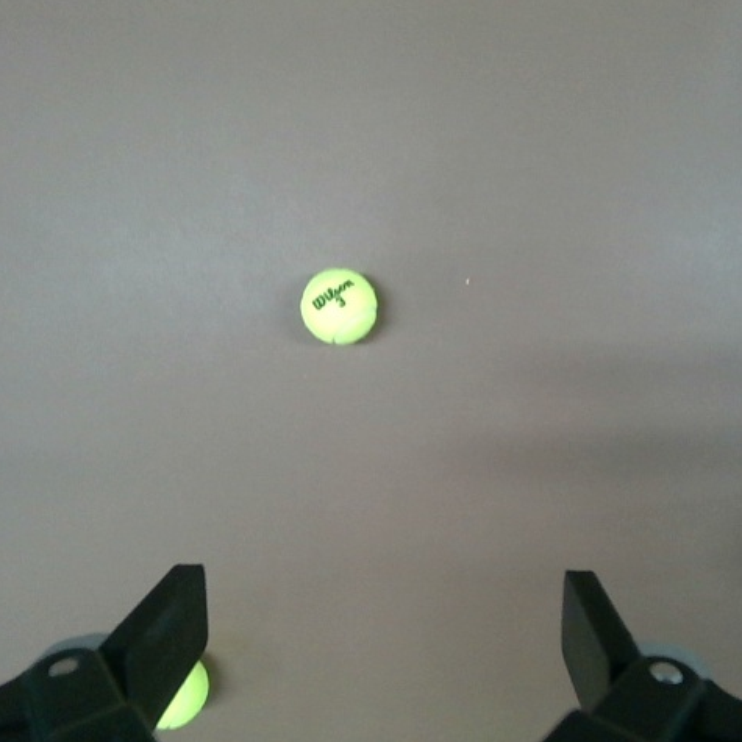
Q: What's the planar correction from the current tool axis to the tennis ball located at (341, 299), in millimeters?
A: left 62 mm / up 96 mm
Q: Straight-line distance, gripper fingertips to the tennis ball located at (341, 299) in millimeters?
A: approximately 388 mm
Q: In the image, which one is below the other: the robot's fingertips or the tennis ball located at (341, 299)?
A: the robot's fingertips
